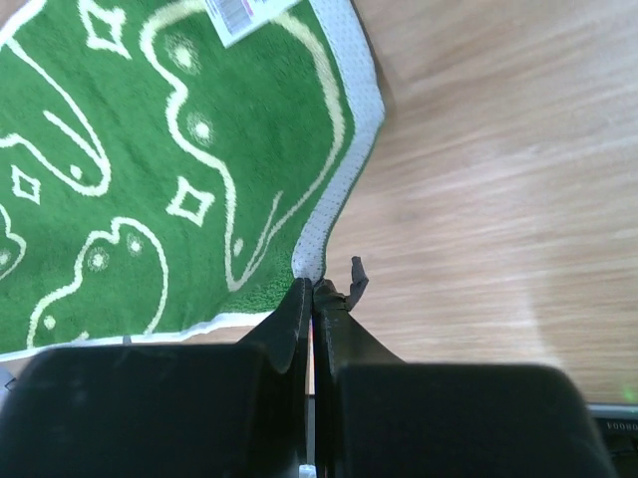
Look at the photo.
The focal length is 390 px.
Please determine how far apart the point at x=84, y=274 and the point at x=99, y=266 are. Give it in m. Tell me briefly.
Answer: As the crow flies, the point at x=84, y=274 to the point at x=99, y=266 is 0.027 m.
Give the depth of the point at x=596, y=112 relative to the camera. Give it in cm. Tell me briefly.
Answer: The point at x=596, y=112 appears at a camera distance of 15.9 cm.
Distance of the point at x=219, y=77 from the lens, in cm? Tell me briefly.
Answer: Measured from the camera, the point at x=219, y=77 is 21.3 cm away.
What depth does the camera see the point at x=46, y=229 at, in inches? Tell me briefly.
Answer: The z-distance from the camera to the point at x=46, y=229 is 14.2 in.
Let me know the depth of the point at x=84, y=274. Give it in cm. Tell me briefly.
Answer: The point at x=84, y=274 appears at a camera distance of 36.7 cm.
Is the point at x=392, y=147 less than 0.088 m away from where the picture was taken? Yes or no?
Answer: no
